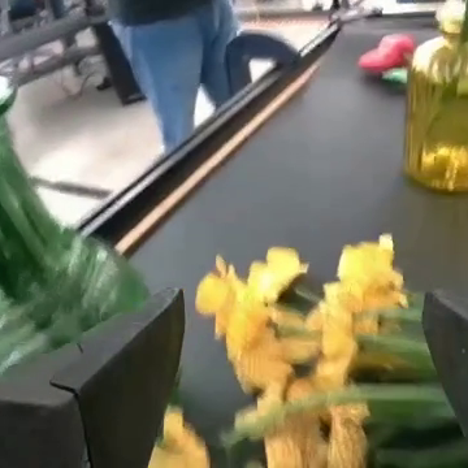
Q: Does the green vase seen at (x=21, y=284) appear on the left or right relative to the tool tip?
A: Left
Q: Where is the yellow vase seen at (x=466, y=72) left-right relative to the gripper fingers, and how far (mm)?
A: Right by 98mm
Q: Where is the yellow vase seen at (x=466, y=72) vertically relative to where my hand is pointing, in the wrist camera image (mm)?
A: Up by 63mm
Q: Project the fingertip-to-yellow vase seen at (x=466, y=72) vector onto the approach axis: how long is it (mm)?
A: Approximately 153mm
